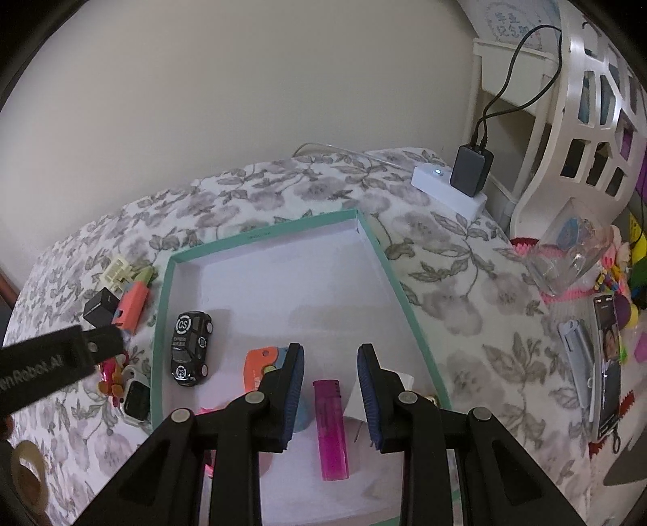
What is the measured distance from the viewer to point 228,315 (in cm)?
23.5

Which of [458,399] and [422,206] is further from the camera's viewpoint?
[422,206]

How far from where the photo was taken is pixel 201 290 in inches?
10.08

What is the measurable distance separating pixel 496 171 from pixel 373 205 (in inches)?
12.35

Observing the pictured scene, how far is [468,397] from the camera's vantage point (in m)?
0.174

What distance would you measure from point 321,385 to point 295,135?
1.456 feet

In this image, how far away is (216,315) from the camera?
9.28 inches

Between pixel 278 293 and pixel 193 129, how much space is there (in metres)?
0.397

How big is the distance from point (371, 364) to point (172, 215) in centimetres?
41.7

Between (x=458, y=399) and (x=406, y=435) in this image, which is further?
(x=458, y=399)

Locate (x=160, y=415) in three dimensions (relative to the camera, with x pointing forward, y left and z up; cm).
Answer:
(15.7, 14.5, -11.2)

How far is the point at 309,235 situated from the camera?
0.285 meters

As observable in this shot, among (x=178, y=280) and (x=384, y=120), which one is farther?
(x=384, y=120)

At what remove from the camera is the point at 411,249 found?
0.901 ft

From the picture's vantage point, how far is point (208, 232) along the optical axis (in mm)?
308

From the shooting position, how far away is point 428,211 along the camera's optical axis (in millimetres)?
315

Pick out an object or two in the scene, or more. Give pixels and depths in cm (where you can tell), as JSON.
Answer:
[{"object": "black toy car", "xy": [191, 344], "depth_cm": 19.1}, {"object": "black charger", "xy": [465, 173], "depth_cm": 27.0}, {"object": "clear cup", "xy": [566, 251]}, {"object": "teal-rimmed white box", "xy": [408, 312], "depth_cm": 20.0}, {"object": "orange-and-blue toy", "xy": [262, 360], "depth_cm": 18.3}, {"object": "magenta lighter", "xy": [331, 429], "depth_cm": 16.1}]

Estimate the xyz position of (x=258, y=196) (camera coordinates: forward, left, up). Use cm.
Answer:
(35.7, 10.7, 13.8)
